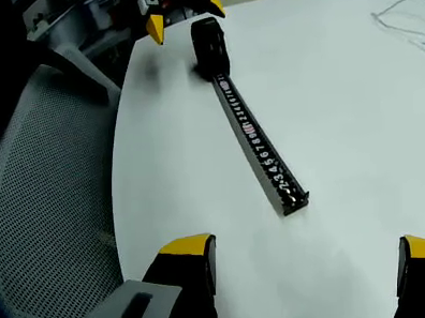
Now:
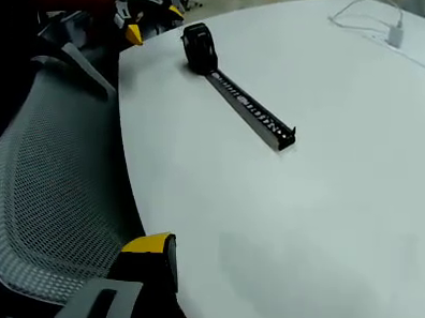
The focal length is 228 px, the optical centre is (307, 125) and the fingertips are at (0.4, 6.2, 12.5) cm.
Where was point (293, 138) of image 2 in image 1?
[305, 202]
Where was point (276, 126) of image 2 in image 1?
[285, 181]
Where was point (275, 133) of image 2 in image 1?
[281, 191]
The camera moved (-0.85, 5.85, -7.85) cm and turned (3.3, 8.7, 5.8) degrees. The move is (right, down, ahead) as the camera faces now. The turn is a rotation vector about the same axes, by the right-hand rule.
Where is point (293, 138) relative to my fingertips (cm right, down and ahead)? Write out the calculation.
Same point in image 1: (305, 202)
Lens distortion: small
With the camera's turn undone = (305, 202) rotated by (-3.3, -8.7, -5.8) degrees = (278, 219)
Parallax in y = 219 − 138 = 81 px
Pixels from centre = 219 − 125 = 94 px
Depth = (focal length × move down − pixels from centre × move ahead) ÷ parallax = (228 × 5.85 − 94 × (-7.85)) ÷ 81 = (1333.8 − (-737.9)) ÷ 81 = 2071.7 ÷ 81 = 25.6 cm
Right of the camera = (x − centre x) × depth ÷ focal length = (293 − 307) × 25.6 ÷ 228 = -1.6 cm
Down from the camera = (y − centre y) × depth ÷ focal length = (138 − 125) × 25.6 ÷ 228 = 1.5 cm
Offset = (right, down, depth) − fingertips = (-1.6, 1.5, 25.6) − (0.4, 6.2, 12.5) = (-2.0, -4.7, 13.1) cm
Between the fingers? no
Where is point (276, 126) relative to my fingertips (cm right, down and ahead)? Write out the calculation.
Same point in image 1: (285, 181)
Lens distortion: small
With the camera's turn undone = (285, 181) rotated by (-3.3, -8.7, -5.8) degrees = (255, 201)
Parallax in y = 201 − 126 = 75 px
Pixels from centre = 201 − 125 = 76 px
Depth = (focal length × move down − pixels from centre × move ahead) ÷ parallax = (228 × 5.85 − 76 × (-7.85)) ÷ 75 = (1333.8 − (-596.6)) ÷ 75 = 1930.4 ÷ 75 = 25.7 cm
Right of the camera = (x − centre x) × depth ÷ focal length = (276 − 307) × 25.7 ÷ 228 = -3.5 cm
Down from the camera = (y − centre y) × depth ÷ focal length = (126 − 125) × 25.7 ÷ 228 = 0.1 cm
Offset = (right, down, depth) − fingertips = (-3.5, 0.1, 25.7) − (0.4, 6.2, 12.5) = (-3.9, -6.1, 13.2) cm
Between the fingers? no
